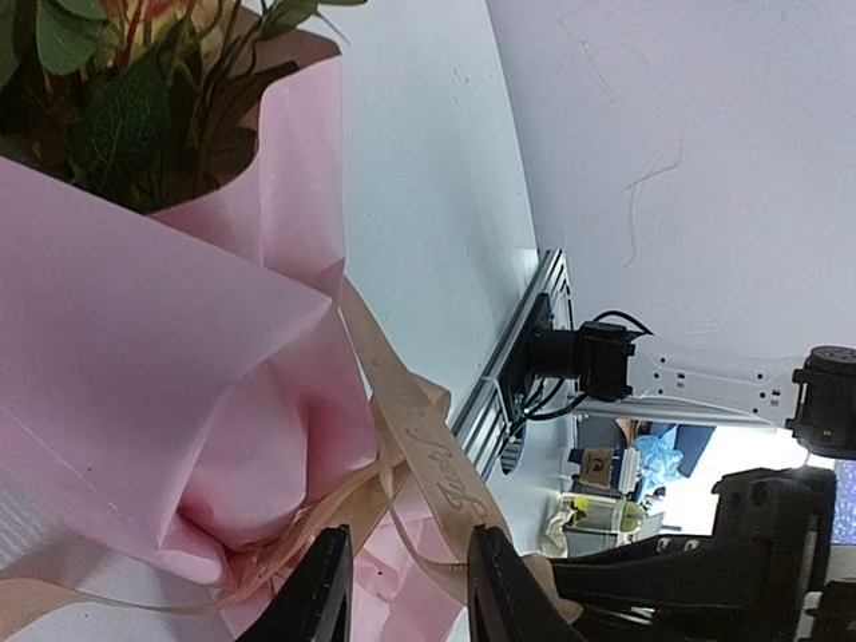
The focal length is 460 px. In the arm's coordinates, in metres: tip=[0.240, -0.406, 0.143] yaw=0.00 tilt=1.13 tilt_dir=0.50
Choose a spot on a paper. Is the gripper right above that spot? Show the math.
Paper: pixel (162, 361)
Spot straight below the gripper: (232, 484)
Offset right in the image ≈ -0.033 m
Offset up in the image ≈ 0.041 m
Image right, in the arm's axes = (cos(yaw), sin(yaw)) = (cos(0.00), sin(0.00)) = (1.000, 0.000)
Image up, in the arm's axes = (-sin(yaw), cos(yaw)) = (0.000, 1.000)
Move = offset right × image right + offset up × image up = -0.033 × (1.000, 0.000) + 0.041 × (0.000, 1.000) = (-0.033, 0.041) m
Goal = tip + move = (0.240, -0.406) + (-0.033, 0.041) = (0.207, -0.365) m
Distance to move = √((-0.033)² + 0.041²) = 0.053 m
Lined up (within 0.02 m)? 0.053 ≥ 0.02, so no
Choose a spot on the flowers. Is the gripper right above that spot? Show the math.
Flowers: pixel (121, 80)
Spot straight below the gripper: (232, 484)
Offset right in the image ≈ -0.039 m
Offset up in the image ≈ 0.113 m
Image right, in the arm's axes = (cos(yaw), sin(yaw)) = (cos(0.00), sin(0.00)) = (1.000, 0.000)
Image up, in the arm's axes = (-sin(yaw), cos(yaw)) = (0.000, 1.000)
Move = offset right × image right + offset up × image up = -0.039 × (1.000, 0.000) + 0.113 × (0.000, 1.000) = (-0.039, 0.113) m
Goal = tip + move = (0.240, -0.406) + (-0.039, 0.113) = (0.201, -0.293) m
Distance to move = √((-0.039)² + 0.113²) = 0.120 m
Lined up (within 0.02 m)? 0.120 ≥ 0.02, so no
